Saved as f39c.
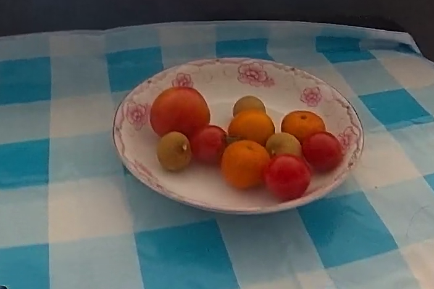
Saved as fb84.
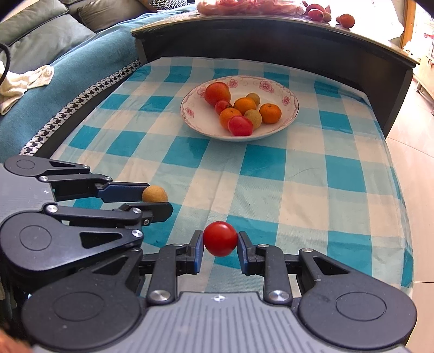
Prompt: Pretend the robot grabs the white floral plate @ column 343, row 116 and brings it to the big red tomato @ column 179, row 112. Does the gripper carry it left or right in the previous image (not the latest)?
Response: left

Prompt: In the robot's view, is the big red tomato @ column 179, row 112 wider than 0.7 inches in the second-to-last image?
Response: yes

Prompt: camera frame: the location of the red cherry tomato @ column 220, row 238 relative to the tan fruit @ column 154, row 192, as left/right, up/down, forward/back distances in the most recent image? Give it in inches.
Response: right by 2.3, down by 1.2, back by 1.7

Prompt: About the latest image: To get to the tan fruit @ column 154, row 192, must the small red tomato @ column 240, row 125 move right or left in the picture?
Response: left

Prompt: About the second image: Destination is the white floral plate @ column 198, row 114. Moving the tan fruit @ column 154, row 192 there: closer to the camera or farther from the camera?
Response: farther

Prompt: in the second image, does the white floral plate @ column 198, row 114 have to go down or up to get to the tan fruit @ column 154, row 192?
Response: down

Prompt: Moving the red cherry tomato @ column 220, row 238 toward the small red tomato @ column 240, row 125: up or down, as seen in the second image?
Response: up

